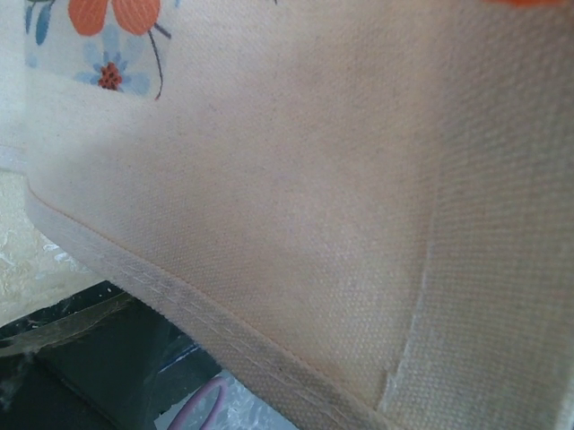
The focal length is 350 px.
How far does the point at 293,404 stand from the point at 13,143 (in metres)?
0.194

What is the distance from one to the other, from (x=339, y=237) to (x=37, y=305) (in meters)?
0.223

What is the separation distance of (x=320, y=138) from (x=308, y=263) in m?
0.028

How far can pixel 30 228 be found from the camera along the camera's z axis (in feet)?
0.649

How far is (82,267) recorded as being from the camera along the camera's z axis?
0.226m

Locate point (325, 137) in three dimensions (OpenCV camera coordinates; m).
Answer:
(0.007, -0.018, 0.077)

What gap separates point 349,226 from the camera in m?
0.074

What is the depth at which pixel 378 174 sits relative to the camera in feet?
0.234

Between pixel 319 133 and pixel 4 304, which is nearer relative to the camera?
pixel 319 133

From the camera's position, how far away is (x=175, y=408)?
314mm

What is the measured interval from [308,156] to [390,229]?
25 millimetres

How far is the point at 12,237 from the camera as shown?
7.61 inches

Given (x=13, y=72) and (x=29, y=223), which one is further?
(x=29, y=223)

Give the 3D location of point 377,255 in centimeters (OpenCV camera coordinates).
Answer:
(1.8, 0.8, 7.1)

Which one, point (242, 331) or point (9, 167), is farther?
point (9, 167)

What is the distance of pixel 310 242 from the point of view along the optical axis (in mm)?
78

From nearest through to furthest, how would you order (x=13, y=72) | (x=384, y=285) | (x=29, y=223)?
(x=384, y=285), (x=13, y=72), (x=29, y=223)

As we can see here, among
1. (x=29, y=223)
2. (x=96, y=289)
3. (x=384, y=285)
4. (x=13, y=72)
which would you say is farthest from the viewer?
(x=96, y=289)

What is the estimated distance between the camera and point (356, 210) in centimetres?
7.4

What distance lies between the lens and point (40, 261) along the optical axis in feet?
0.679

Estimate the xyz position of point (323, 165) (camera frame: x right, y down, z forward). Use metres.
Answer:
(0.007, -0.012, 0.077)

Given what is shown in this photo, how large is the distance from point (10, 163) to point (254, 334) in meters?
0.179

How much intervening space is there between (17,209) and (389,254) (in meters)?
0.210
